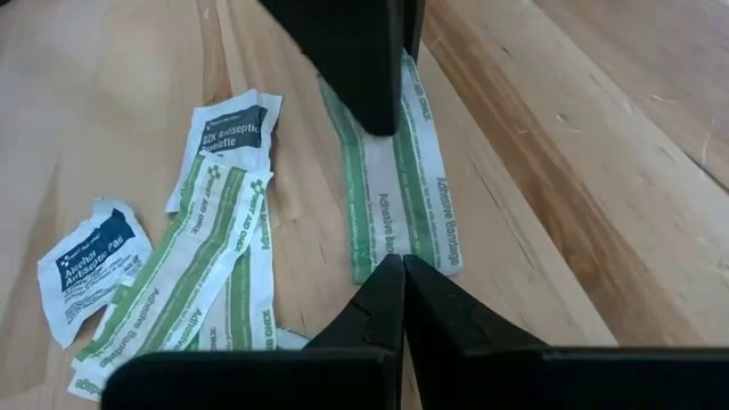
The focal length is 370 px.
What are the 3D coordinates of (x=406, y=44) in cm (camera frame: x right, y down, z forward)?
(1.3, -5.4, 12.3)

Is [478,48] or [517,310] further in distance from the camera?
[478,48]

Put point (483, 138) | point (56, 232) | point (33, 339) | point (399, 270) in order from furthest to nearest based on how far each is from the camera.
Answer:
point (56, 232) → point (33, 339) → point (483, 138) → point (399, 270)

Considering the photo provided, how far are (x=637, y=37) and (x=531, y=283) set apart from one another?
0.093 meters

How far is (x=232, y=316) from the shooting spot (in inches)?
4.87

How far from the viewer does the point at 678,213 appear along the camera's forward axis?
0.099m

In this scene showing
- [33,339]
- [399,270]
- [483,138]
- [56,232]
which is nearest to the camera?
[399,270]

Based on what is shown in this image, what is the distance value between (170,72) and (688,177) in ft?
0.736

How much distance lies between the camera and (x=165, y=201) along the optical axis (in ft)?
0.514

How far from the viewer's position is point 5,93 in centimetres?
23.9

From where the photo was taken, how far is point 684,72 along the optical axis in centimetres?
11.4

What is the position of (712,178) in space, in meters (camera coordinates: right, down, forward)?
(0.094, -0.008, 0.100)

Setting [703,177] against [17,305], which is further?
[17,305]

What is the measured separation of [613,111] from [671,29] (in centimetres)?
3.7

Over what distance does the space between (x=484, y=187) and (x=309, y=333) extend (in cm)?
7.2

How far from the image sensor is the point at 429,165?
0.415ft

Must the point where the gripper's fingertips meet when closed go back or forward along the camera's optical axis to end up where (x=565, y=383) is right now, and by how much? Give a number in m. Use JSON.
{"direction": "back", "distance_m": 0.073}

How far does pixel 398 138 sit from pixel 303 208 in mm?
43

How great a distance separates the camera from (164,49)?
206 millimetres

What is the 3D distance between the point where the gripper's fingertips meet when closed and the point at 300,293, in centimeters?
3.6

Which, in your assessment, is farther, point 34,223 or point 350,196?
point 34,223

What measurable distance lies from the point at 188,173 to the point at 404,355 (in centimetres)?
11.4

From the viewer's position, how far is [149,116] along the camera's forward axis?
0.184 m

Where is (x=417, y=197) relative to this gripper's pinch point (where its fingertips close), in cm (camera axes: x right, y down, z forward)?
(0.6, -2.1, 1.4)

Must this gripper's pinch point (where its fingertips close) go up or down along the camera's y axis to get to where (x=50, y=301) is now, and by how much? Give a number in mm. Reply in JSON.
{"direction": "down", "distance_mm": 21}

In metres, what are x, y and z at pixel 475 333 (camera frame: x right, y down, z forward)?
(0.018, 0.021, 0.062)

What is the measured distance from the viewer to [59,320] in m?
0.146
